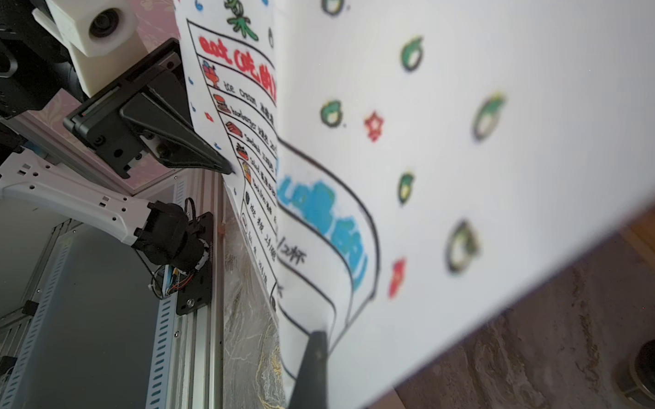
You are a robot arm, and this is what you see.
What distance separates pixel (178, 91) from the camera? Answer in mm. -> 217 mm
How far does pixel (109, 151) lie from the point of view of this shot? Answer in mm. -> 222 mm
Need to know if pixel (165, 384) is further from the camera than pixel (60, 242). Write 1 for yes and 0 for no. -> 0
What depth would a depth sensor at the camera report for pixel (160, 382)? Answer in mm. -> 543 mm
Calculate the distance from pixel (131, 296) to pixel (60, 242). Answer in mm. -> 426 mm
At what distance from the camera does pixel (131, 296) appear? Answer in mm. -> 671 mm
